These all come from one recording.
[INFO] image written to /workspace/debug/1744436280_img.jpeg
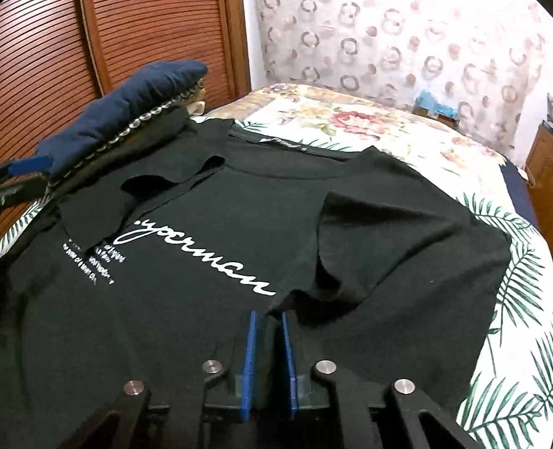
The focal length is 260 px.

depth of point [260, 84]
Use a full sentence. The distance from the camera to point [260, 84] is 1955 mm.
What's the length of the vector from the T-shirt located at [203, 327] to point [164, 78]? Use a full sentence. The distance from the T-shirt located at [203, 327] to point [164, 78] is 346 mm.
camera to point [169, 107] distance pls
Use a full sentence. The distance between the lens and point [169, 107] is 316 mm.
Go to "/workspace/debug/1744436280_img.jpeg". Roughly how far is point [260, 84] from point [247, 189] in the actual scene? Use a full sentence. The distance from point [260, 84] to point [247, 189] is 2066 mm.
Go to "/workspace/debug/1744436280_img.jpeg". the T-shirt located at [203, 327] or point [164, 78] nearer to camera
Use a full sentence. In the comparison between the T-shirt located at [203, 327] and point [164, 78], the closer to the camera is the T-shirt located at [203, 327].
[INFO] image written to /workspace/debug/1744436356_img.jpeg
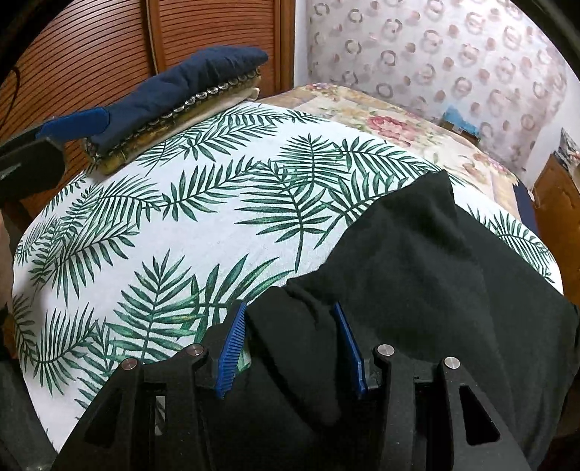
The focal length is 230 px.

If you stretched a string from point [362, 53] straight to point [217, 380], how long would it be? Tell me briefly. Straight-line distance, point [362, 53] to point [217, 380]: 2133 mm.
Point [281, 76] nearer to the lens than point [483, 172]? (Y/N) N
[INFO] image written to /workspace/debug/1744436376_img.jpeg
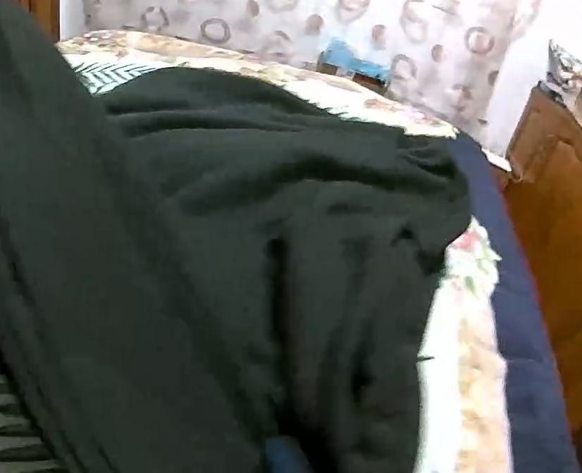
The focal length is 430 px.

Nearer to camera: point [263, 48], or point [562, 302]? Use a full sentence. Between point [263, 48] and point [562, 302], the lens is nearest to point [562, 302].
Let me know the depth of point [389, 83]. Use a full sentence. Looking through the camera, point [389, 83] is about 1863 mm away.
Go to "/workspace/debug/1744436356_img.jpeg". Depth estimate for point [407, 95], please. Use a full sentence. The estimated depth of point [407, 95] from the camera is 1454 mm.
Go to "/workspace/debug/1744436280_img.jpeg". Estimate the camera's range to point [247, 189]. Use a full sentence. Along the camera's viewing axis, point [247, 189] is 246 mm out.
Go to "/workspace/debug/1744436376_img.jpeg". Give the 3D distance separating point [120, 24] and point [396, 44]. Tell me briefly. Straight-line distance, point [120, 24] to point [396, 44]: 1354 mm.
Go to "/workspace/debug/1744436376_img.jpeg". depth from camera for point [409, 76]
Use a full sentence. Point [409, 76] sits 1968 mm from the camera.
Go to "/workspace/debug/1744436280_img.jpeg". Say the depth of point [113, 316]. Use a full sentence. The photo places point [113, 316] at a depth of 153 mm.
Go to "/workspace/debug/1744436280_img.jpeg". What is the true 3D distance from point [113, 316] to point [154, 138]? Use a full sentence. Point [113, 316] and point [154, 138] sit about 223 mm from each other.
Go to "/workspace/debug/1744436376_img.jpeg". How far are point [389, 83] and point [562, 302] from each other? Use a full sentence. distance from point [389, 83] to point [562, 302] is roughly 1134 mm
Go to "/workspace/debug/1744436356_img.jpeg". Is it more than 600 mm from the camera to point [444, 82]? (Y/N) Y
